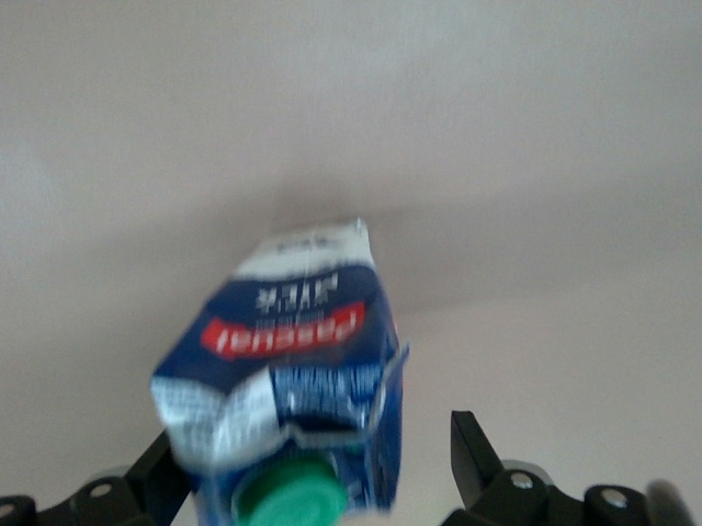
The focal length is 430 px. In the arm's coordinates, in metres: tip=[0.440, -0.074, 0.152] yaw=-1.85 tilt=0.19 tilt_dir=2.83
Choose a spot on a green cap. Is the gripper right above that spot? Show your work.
Green cap: at (287, 491)
Where the gripper would land: (337, 284)
Error right in the image ≈ -0.006 m
Error up in the image ≈ 0.015 m, ignoring height (the point only appears below the landing spot because of the viewpoint)
Image right, in the arm's axes = (cos(yaw), sin(yaw)) = (cos(-1.85), sin(-1.85)) = (-0.276, -0.961)
Image up, in the arm's axes = (-sin(yaw), cos(yaw)) = (0.961, -0.276)
Move = error right · image right + error up · image up = -0.006 · (-0.276, -0.961) + 0.015 · (0.961, -0.276) = (0.016, 0.002) m
Target = tip + move = (0.440, -0.074) + (0.016, 0.002) = (0.456, -0.072) m
Distance to move = √(0.016² + 0.002²) = 0.016 m
Lined up (within 0.02 m)? 0.016 < 0.02, so yes
